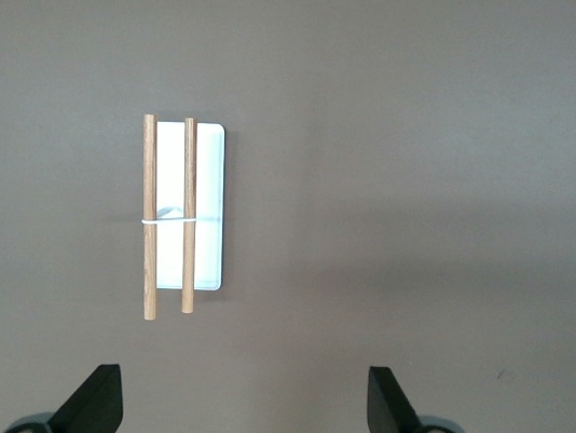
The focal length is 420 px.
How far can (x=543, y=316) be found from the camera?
0.655 m

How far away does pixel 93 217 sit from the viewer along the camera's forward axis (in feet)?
1.986

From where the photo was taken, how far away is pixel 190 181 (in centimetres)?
50.7

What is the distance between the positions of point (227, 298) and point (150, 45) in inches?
14.90

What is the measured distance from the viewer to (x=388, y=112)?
0.609 metres

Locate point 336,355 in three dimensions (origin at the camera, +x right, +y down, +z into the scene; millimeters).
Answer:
(74, 217, 647)

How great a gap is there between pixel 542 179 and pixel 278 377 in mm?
495

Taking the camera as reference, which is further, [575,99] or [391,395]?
[575,99]

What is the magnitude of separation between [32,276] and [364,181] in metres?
0.517

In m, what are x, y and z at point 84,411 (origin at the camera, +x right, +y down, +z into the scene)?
(-0.059, 0.057, 0.117)

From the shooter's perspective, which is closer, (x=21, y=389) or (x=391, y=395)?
(x=391, y=395)

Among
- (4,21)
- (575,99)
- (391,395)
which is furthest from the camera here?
(575,99)

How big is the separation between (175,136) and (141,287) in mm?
232

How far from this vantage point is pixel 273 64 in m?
0.593

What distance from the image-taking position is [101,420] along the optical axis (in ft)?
0.427

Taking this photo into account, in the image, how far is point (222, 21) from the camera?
58.4 cm

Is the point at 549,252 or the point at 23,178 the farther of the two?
the point at 549,252

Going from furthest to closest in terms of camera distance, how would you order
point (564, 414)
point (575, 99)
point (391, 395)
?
point (564, 414) > point (575, 99) > point (391, 395)

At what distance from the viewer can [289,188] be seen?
0.614 m

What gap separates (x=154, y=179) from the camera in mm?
480

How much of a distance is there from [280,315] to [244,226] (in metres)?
0.149

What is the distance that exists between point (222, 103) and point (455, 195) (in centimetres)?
36.5

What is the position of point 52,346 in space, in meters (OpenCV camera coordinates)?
(-0.367, 0.201, 0.624)
